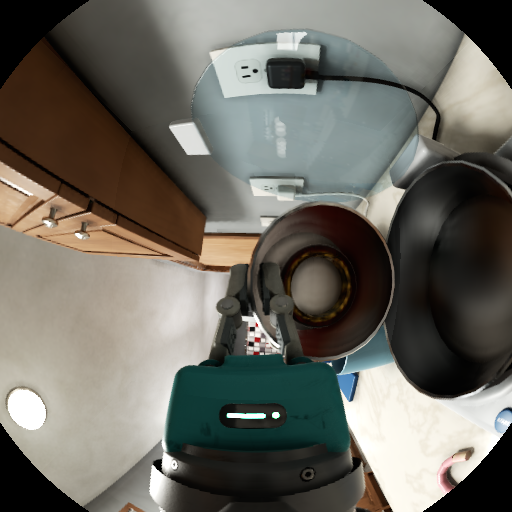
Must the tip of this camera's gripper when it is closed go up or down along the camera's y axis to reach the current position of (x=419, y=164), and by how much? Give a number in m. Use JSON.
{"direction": "up", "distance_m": 0.077}

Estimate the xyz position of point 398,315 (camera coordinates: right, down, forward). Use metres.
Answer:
(0.126, 0.053, 0.123)

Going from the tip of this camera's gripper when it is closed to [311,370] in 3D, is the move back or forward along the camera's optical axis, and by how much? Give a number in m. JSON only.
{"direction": "back", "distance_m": 0.070}

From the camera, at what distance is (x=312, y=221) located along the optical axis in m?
0.140

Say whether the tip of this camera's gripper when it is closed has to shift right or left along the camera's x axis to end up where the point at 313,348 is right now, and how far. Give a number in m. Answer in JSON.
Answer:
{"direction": "right", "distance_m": 0.041}

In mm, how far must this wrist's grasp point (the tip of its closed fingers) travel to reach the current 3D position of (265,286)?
16

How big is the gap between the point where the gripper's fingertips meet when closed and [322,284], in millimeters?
76

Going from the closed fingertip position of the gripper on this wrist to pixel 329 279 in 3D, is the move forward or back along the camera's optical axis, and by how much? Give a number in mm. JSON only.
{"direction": "forward", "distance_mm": 44}

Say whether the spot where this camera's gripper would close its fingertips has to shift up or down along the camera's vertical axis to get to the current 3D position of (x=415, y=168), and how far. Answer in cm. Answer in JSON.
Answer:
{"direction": "up", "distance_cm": 7.6}

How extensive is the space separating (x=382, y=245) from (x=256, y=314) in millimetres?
99

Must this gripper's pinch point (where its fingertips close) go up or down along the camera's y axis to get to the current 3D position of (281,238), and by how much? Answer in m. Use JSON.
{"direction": "up", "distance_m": 0.033}

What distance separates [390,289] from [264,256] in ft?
0.358

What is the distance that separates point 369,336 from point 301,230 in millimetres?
106

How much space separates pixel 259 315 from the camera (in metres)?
0.102

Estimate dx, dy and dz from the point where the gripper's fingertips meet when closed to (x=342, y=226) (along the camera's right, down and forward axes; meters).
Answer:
(0.069, -0.040, 0.015)

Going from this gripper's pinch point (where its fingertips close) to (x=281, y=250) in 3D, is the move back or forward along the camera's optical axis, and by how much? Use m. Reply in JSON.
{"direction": "forward", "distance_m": 0.047}

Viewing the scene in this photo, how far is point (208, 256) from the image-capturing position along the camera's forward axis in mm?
1463

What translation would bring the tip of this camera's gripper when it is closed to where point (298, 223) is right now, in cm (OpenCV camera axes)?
(3.4, -4.3, 2.2)

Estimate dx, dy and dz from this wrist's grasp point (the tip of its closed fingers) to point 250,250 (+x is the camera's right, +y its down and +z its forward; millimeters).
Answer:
(-34, -51, 1027)

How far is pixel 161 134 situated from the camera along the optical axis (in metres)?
0.235
